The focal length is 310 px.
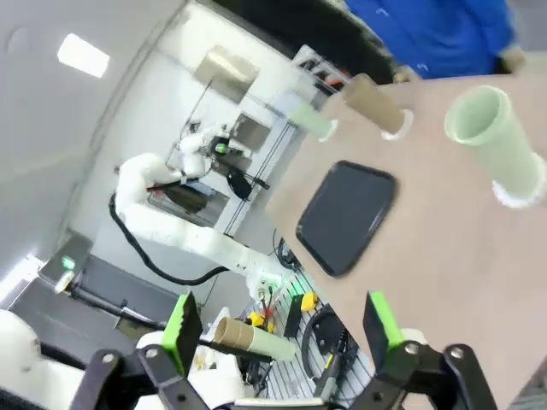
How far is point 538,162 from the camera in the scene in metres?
0.329

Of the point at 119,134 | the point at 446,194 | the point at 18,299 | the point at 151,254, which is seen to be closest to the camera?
the point at 446,194

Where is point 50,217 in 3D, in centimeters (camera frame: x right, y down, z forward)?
(-286.0, 1.6, 322.7)

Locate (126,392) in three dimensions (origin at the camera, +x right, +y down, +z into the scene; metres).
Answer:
(-0.049, 0.058, 0.082)

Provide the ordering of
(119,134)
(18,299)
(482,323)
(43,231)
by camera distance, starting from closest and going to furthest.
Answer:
(482,323) → (18,299) → (43,231) → (119,134)

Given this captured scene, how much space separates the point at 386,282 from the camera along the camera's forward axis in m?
0.529

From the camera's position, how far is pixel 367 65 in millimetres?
2295

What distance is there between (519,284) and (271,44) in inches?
178.63

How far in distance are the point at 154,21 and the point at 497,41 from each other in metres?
3.844

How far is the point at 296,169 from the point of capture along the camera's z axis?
1205 millimetres

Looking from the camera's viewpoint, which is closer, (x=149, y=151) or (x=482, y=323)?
(x=482, y=323)

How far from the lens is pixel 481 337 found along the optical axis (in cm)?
32.0

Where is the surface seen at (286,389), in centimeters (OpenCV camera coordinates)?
(3.5, 53.4, 85.1)

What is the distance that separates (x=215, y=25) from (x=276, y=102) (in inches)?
57.48

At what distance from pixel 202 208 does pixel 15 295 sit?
9.355ft

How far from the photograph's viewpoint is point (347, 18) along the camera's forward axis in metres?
2.076

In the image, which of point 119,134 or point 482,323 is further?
point 119,134

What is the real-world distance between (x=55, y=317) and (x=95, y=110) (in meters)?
2.449

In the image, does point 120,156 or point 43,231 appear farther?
point 120,156

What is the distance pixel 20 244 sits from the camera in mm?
2611

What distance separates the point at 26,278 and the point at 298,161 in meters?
3.544

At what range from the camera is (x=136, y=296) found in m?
4.893

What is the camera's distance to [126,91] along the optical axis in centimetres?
373.8
